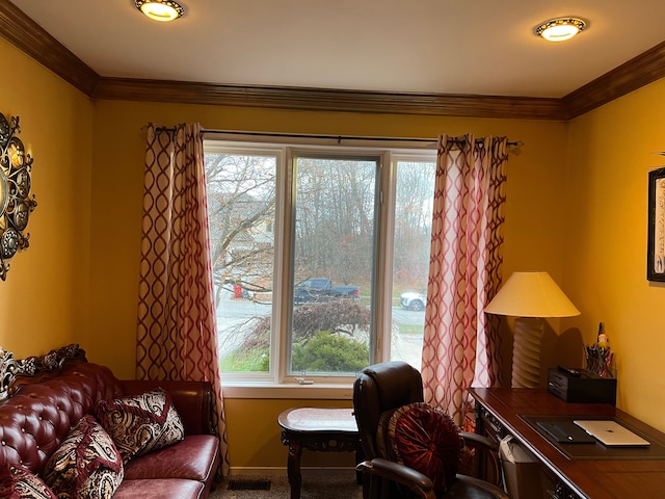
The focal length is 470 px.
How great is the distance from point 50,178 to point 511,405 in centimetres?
284

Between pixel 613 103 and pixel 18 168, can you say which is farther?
pixel 613 103

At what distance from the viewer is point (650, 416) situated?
94.3 inches

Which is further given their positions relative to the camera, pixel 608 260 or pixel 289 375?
pixel 289 375

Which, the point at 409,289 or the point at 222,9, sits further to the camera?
the point at 409,289

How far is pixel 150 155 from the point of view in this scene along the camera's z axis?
305 centimetres

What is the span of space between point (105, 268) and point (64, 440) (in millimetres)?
1320

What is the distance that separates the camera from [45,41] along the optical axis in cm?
241

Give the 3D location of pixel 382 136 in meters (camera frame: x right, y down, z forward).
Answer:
(0.34, -0.77, 3.24)

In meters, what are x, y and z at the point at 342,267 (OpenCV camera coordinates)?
(0.07, 0.13, 3.36)

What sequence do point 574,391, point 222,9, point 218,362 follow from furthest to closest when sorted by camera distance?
1. point 218,362
2. point 574,391
3. point 222,9

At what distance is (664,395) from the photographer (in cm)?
231

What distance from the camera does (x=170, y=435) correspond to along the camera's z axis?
2.62m

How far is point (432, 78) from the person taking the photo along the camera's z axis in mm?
2867

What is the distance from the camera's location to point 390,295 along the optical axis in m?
3.36

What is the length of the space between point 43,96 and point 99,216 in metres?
0.86

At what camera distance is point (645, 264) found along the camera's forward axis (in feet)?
8.15

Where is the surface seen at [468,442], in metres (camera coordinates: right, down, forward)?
(0.71, 1.01, 2.49)

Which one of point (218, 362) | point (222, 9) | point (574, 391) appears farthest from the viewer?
point (218, 362)

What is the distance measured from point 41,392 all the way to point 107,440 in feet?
1.25

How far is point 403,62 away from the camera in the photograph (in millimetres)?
2637

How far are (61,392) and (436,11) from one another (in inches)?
98.1

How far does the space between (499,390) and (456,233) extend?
1021 millimetres
